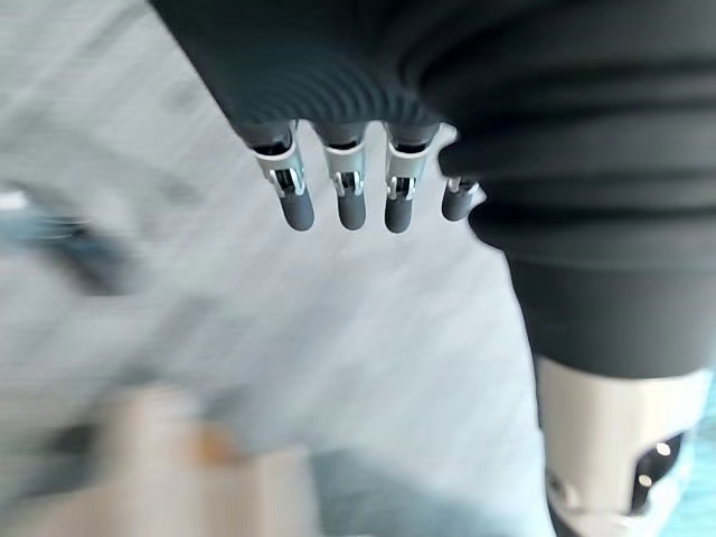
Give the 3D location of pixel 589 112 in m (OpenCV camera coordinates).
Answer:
(0.030, -0.023, 0.046)

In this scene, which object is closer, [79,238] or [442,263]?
[79,238]

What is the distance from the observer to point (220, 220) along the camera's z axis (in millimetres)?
599

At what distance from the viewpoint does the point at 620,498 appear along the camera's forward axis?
2.67 inches

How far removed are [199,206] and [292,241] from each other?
6.83 inches

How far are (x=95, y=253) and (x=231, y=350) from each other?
10.10 inches

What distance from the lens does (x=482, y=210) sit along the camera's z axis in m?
0.068

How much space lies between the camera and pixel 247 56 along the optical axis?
2.66 inches

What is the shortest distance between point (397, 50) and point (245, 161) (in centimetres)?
62.6

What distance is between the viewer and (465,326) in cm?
92.9

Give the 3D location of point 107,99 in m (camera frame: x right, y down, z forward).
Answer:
(-0.386, -0.268, 0.503)

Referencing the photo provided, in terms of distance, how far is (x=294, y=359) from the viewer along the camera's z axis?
27.29 inches

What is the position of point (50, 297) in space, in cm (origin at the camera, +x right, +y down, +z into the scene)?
(-44.4, 2.5, 47.5)

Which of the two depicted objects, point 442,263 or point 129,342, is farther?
point 442,263

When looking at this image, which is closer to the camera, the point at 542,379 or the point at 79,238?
the point at 542,379

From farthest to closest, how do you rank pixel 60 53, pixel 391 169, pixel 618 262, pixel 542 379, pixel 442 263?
pixel 442 263
pixel 60 53
pixel 391 169
pixel 542 379
pixel 618 262

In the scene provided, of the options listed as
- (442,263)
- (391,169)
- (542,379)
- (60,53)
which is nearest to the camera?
(542,379)

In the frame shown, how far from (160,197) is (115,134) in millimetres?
103

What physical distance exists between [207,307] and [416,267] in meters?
0.478

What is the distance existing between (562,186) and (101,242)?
2.043ft

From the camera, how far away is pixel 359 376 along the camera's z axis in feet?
2.553

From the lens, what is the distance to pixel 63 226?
18.87 inches

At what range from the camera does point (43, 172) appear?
1.529 feet
